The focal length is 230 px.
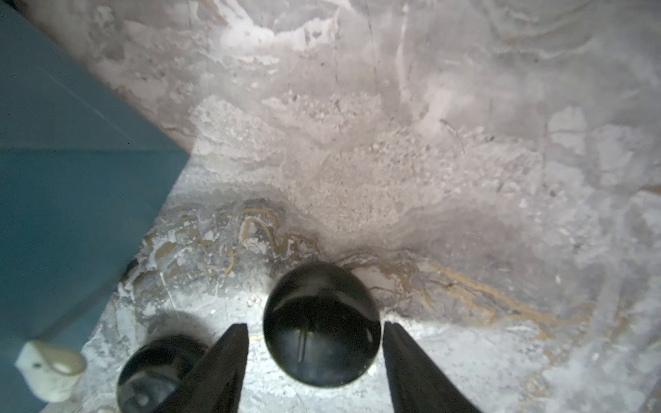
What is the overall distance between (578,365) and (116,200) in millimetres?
193

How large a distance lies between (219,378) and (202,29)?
120 millimetres

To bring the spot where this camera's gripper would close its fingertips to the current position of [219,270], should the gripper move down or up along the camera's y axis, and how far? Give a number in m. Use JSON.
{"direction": "up", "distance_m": 0.020}

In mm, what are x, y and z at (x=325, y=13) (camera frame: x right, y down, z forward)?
(3, -67, 87)

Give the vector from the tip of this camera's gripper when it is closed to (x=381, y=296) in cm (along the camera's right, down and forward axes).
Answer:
(2.9, -1.1, 0.9)

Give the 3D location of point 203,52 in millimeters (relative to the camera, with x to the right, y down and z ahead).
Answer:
(-47, -59, 96)

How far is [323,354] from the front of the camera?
0.087 m

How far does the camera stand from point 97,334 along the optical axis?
0.134 m

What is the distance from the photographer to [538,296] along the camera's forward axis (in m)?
0.095

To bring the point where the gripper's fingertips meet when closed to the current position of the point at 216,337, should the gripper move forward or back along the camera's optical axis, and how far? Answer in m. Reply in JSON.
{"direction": "forward", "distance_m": 0.026}

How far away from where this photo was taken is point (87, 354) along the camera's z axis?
0.452 feet

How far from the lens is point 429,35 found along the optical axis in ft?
0.275

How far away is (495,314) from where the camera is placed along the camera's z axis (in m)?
0.099

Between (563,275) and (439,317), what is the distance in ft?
0.164

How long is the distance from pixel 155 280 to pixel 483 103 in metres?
0.167

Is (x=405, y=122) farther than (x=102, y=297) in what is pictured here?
No

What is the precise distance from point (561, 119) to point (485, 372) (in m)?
0.102

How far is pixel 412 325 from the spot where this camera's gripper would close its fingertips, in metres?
0.044

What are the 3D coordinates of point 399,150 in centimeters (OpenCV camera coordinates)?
(3.3, -2.0, 9.2)

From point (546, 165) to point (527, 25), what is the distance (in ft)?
0.152

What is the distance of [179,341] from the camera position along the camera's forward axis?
0.394 feet

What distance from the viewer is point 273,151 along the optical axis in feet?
0.327

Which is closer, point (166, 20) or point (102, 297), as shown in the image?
point (166, 20)

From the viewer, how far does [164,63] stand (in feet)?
0.326
